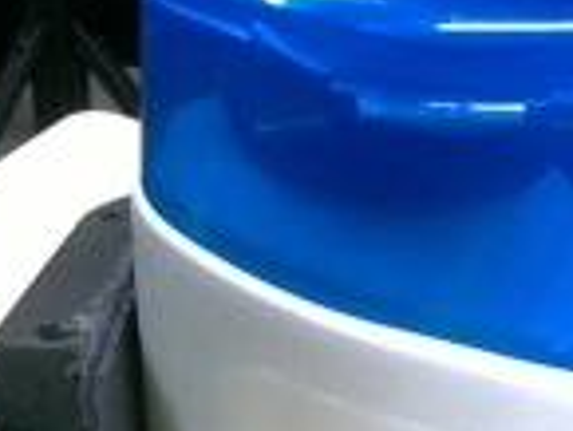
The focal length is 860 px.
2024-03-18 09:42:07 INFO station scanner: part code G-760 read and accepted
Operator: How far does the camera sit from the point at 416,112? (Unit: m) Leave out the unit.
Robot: 0.060
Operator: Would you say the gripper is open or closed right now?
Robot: Can't tell from this view
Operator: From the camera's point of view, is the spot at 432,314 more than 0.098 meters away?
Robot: No
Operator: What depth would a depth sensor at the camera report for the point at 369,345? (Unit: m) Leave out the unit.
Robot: 0.065
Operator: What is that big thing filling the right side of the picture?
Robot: It's a rounded object with a shiny, see-through blue upper part and a pale silvery-white lower part.
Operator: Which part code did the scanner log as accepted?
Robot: The scanner accepted part code G-760.
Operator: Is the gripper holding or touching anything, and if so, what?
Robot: It's not clear from this view
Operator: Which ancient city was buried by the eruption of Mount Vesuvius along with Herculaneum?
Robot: Pompeii
